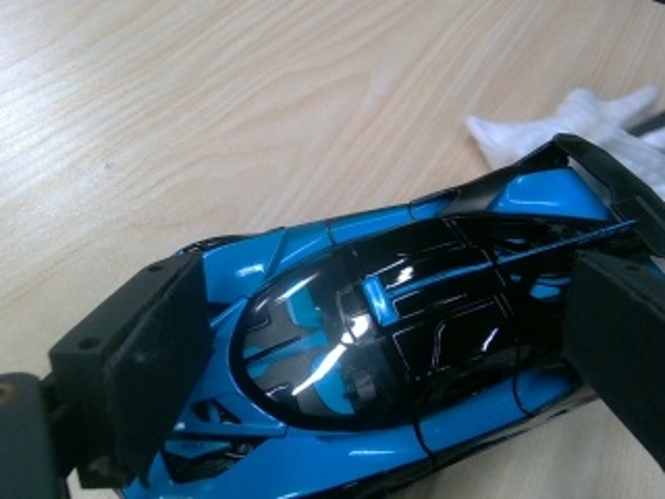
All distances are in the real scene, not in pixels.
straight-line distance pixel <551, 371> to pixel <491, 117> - 4.9 in
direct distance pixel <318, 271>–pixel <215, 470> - 1.8 in
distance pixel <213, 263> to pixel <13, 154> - 4.0 in
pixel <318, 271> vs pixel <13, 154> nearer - Pixel <318, 271>
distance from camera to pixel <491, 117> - 7.5 in
